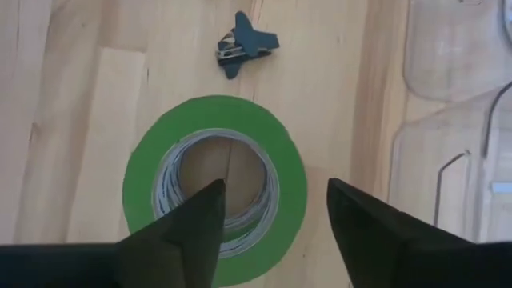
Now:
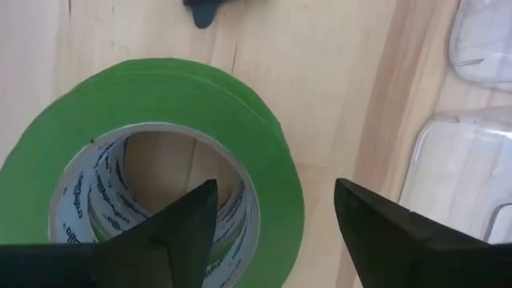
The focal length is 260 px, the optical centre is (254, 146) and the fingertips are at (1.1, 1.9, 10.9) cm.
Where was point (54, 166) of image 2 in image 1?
[155, 158]
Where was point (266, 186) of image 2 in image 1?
[281, 165]
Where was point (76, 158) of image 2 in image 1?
[168, 152]
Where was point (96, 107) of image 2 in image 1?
[180, 122]
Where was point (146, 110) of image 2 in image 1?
[208, 121]
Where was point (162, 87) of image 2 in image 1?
[216, 109]
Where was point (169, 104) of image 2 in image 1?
[220, 117]
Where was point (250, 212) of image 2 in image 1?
[272, 191]
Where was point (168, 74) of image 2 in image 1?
[220, 101]
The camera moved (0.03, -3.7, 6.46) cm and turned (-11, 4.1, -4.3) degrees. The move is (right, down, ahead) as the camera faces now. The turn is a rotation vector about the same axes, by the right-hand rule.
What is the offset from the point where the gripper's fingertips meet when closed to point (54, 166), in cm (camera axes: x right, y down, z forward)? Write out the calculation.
Match in image 1: (155, 158)
Lens distortion: small
Corrected for the turn = (155, 158) rotated by (11, -4.1, 4.3) degrees = (133, 99)
Parallax in x = 133 - 54 = 79 px
Pixels from centre = 133 - 254 = -121 px
Depth = (focal length * move right - pixels from centre * move ahead) / parallax = (260 * 0.03 - (-121) * 6.46) / 79 = (7.8 - (-781.66)) / 79 = 789.46 / 79 = 10.0 cm
Right of the camera = (x - centre x) * depth / focal length = (54 - 254) * 10.0 / 260 = -7.7 cm
Down from the camera = (y - centre y) * depth / focal length = (166 - 146) * 10.0 / 260 = 0.8 cm
Offset = (right, down, depth) - fingertips = (-7.7, 0.8, 10.0) - (1.1, 1.9, 10.9) = (-8.8, -1.1, -0.9) cm
Is that point where the fingertips would close? no
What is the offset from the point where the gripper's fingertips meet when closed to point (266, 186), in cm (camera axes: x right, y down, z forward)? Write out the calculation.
Match in image 1: (281, 165)
Lens distortion: small
Corrected for the turn = (281, 165) rotated by (11, -4.1, 4.3) degrees = (263, 116)
Parallax in y = 116 - 186 = -70 px
Pixels from centre = 116 - 146 = -30 px
Depth = (focal length * move down - pixels from centre * move ahead) / parallax = (260 * (-3.7) - (-30) * 6.46) / (-70) = (-962 - (-193.8)) / (-70) = -768.2 / (-70) = 11.0 cm
Right of the camera = (x - centre x) * depth / focal length = (266 - 254) * 11.0 / 260 = 0.5 cm
Down from the camera = (y - centre y) * depth / focal length = (186 - 146) * 11.0 / 260 = 1.7 cm
Offset = (right, down, depth) - fingertips = (0.5, 1.7, 11.0) - (1.1, 1.9, 10.9) = (-0.6, -0.2, 0.1) cm
Is that point where the fingertips would close? yes
